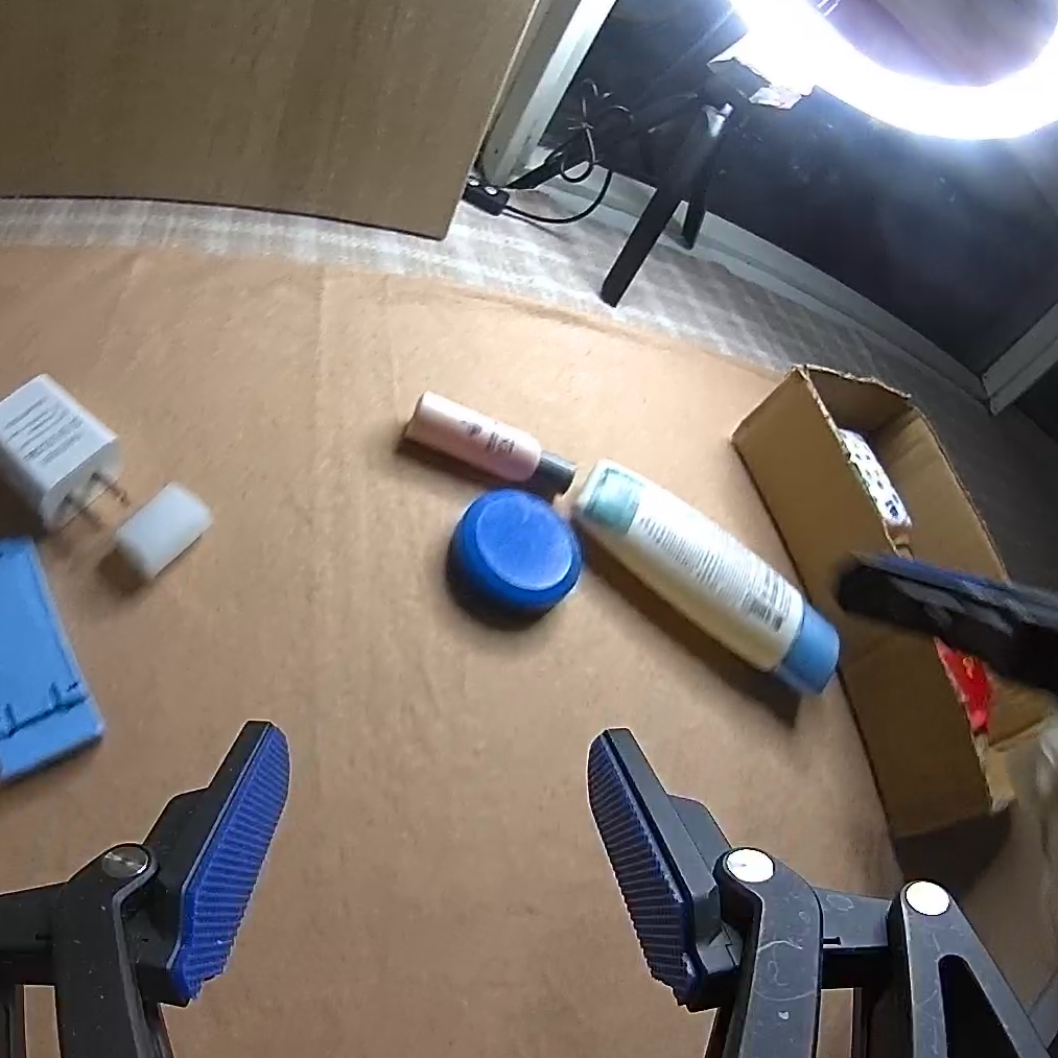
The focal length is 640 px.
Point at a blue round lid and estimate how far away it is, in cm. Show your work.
Pixel: (515, 548)
Edges: (465, 512), (567, 592)
Span in pixels = sqrt((567 - 465)^2 + (592 - 512)^2) = 130 px
Physical span ≈ 4.8 cm
Distance from the camera = focal length * physical span / span in pixels = 640 * 4.8 / 130 = 23.6 cm
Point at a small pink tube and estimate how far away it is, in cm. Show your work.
Pixel: (445, 426)
Edges: (413, 412), (573, 481)
Span in pixels = sqrt((573 - 413)^2 + (481 - 412)^2) = 174 px
Physical span ≈ 7.1 cm
Distance from the camera = focal length * physical span / span in pixels = 640 * 7.1 / 174 = 26.1 cm
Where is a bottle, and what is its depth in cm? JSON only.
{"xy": [688, 558], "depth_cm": 24.7}
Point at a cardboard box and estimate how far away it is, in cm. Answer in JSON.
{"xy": [938, 775], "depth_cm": 22.0}
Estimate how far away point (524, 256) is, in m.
0.370
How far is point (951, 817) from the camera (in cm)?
21.1
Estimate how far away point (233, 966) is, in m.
0.147
